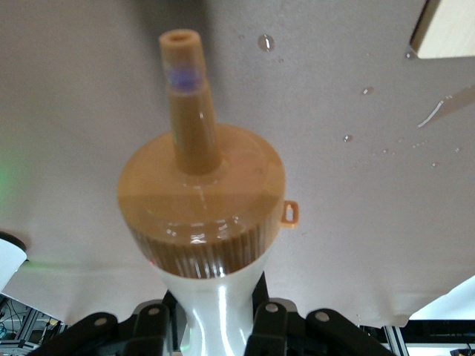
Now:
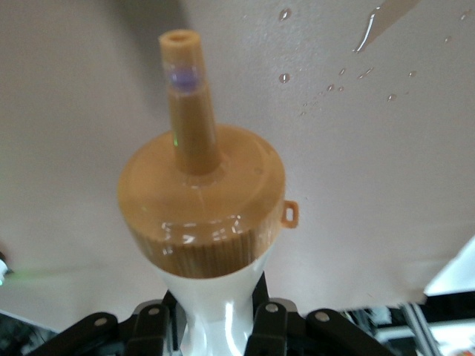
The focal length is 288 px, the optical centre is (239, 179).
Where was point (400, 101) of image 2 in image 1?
[441, 169]
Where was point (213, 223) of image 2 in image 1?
moved
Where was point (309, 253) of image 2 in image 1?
[315, 276]
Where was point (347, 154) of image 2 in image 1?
[380, 203]
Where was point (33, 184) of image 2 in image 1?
[78, 192]
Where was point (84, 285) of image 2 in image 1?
[92, 281]
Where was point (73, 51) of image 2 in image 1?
[163, 91]
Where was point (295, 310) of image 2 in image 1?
on the gripper
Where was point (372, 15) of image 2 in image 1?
[442, 101]
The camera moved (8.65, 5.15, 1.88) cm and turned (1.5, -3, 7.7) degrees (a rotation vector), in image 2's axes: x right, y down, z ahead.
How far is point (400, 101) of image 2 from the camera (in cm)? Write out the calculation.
Match in image 1: (441, 169)
Lens distortion: small
Corrected for the turn = (441, 169) rotated by (-1.5, 3, -7.7) degrees = (461, 147)
Parallax in x = 461 - 400 = 61 px
Pixels from centre = 461 - 239 = 222 px
Depth = (focal length · move right - pixels from centre · move ahead) / parallax = (288 · 8.65 - 222 · 1.88) / 61 = (2491.2 - 417.36) / 61 = 2073.84 / 61 = 34.0 cm
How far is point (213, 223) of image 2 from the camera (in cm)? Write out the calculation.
Match in image 1: it moved, so can't triangulate
Depth ≈ 8.9 cm
